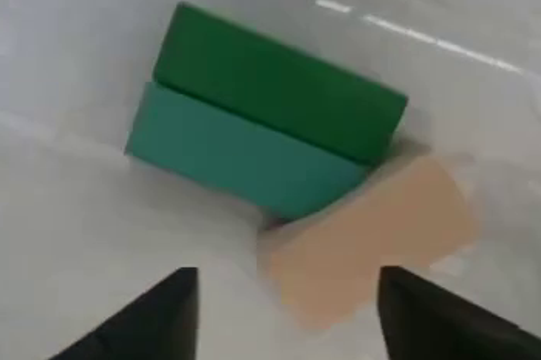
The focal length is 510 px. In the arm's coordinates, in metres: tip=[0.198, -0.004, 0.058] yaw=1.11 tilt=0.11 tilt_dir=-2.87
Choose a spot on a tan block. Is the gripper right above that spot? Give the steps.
Tan block: pixel (402, 221)
Going straight down, the gripper lands at: (300, 226)
Offset right in the image: about 0.030 m
Offset up in the image: about 0.003 m
Image right, in the arm's axes = (cos(yaw), sin(yaw)) = (cos(1.11), sin(1.11)) = (0.445, 0.896)
Image up, in the arm's axes = (-sin(yaw), cos(yaw)) = (-0.896, 0.445)
Move = offset right * image right + offset up * image up = 0.030 * (0.445, 0.896) + 0.003 * (-0.896, 0.445) = (0.011, 0.028) m
Goal = tip + move = (0.198, -0.004) + (0.011, 0.028) = (0.209, 0.024) m
Length of the move = sqrt(0.011^2 + 0.028^2) = 0.030 m
Lined up (within 0.02 m)? 0.030 >= 0.02, so no
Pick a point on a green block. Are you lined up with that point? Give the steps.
Green block: pixel (223, 64)
Going straight down, the gripper lands at: (300, 226)
Offset right in the image: about -0.025 m
Offset up in the image: about 0.048 m
Image right, in the arm's axes = (cos(yaw), sin(yaw)) = (cos(1.11), sin(1.11)) = (0.445, 0.896)
Image up, in the arm's axes = (-sin(yaw), cos(yaw)) = (-0.896, 0.445)
Move = offset right * image right + offset up * image up = -0.025 * (0.445, 0.896) + 0.048 * (-0.896, 0.445) = (-0.054, -0.001) m
Goal = tip + move = (0.198, -0.004) + (-0.054, -0.001) = (0.144, -0.005) m
Length of the move = sqrt((-0.054)^2 + (-0.001)^2) = 0.054 m
Lined up (within 0.02 m)? 0.054 >= 0.02, so no
